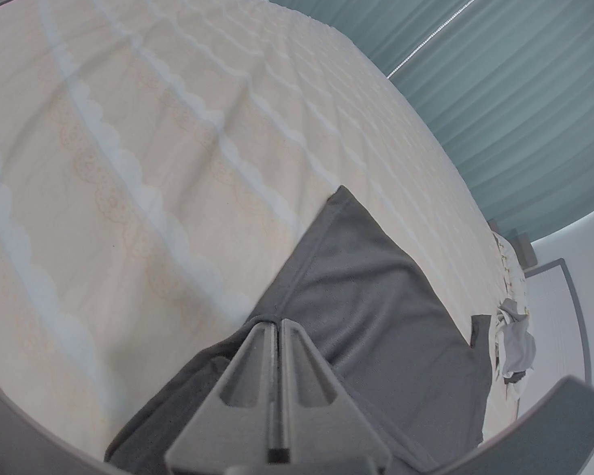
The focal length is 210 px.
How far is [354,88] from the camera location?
1.330 feet

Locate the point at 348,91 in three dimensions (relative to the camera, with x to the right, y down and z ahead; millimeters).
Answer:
(113, -296, 370)

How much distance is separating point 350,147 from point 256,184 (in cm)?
17.0

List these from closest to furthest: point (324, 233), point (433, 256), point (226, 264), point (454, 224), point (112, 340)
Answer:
point (112, 340) < point (226, 264) < point (324, 233) < point (433, 256) < point (454, 224)

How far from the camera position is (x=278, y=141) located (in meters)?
0.19

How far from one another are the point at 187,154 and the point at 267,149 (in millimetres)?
73

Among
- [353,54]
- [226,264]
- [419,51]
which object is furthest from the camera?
[419,51]

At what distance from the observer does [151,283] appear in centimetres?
9.3

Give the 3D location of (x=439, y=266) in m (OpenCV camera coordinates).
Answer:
(0.234, 0.050, 0.314)

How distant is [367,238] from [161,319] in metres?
0.17

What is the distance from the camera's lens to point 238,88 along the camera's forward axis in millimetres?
176

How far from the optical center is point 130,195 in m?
0.10

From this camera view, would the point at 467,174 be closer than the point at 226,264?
No

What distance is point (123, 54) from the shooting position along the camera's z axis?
0.356 ft

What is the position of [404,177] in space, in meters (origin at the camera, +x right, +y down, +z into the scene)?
(0.195, -0.105, 0.352)

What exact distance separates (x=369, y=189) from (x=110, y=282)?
0.26 m

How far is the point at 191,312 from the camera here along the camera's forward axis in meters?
0.10

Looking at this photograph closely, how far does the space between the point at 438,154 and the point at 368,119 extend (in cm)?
58.3

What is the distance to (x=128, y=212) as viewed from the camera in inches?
3.72

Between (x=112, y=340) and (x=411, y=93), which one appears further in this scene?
(x=411, y=93)

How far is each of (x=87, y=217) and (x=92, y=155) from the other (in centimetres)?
4.1

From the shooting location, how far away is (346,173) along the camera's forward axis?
23.4cm

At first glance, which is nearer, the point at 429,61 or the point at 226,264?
the point at 226,264
